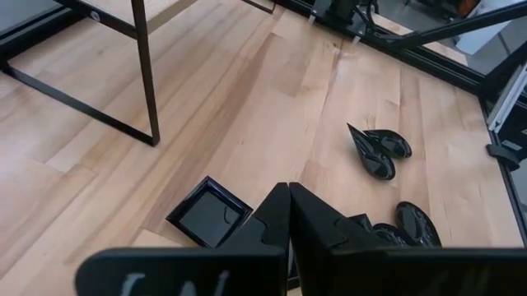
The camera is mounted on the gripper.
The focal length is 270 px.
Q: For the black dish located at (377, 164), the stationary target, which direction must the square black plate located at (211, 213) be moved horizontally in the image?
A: right
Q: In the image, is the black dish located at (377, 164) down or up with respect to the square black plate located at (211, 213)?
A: up
